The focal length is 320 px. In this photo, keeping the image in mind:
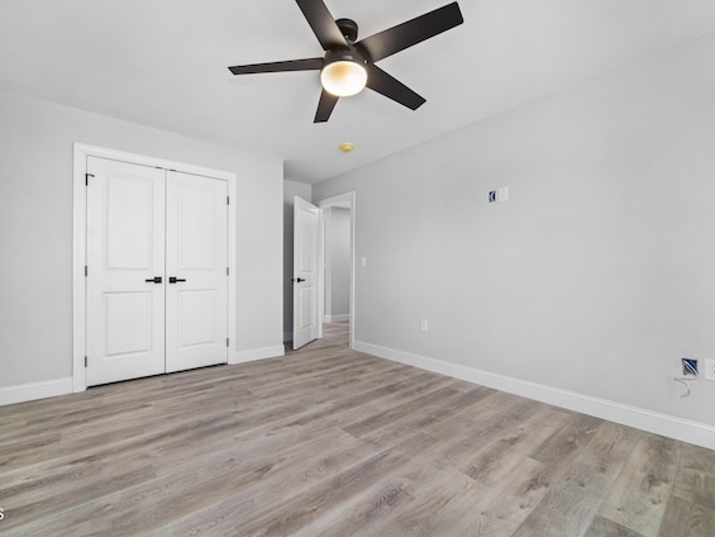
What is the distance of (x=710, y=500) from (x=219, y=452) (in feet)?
8.31

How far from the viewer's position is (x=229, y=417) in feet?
7.83

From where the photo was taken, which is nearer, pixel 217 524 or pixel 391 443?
pixel 217 524

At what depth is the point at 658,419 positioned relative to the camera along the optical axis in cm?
230

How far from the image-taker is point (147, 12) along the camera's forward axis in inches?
71.2

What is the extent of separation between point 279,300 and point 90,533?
3.03 metres

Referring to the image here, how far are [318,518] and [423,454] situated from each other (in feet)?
2.58

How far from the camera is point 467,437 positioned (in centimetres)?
218

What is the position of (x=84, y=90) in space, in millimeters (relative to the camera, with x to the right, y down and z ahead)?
(-2247, -1460, 2561)

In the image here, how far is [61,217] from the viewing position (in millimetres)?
2801

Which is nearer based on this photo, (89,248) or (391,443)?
(391,443)

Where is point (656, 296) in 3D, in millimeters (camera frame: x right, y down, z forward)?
(2054, 196, 2340)

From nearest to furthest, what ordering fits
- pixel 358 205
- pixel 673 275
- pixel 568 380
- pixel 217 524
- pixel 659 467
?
pixel 217 524 < pixel 659 467 < pixel 673 275 < pixel 568 380 < pixel 358 205

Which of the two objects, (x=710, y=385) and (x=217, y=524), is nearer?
(x=217, y=524)

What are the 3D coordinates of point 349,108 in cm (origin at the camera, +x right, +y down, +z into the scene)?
(-8, -145, 294)

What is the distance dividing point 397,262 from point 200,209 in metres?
2.42

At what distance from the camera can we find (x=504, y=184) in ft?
10.3

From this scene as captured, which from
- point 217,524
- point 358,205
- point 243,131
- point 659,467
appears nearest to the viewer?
point 217,524

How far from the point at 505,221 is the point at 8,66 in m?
4.15

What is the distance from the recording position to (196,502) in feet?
4.89

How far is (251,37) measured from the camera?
203 centimetres

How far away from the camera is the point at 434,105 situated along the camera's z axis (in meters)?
2.95

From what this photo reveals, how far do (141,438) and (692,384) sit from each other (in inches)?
142
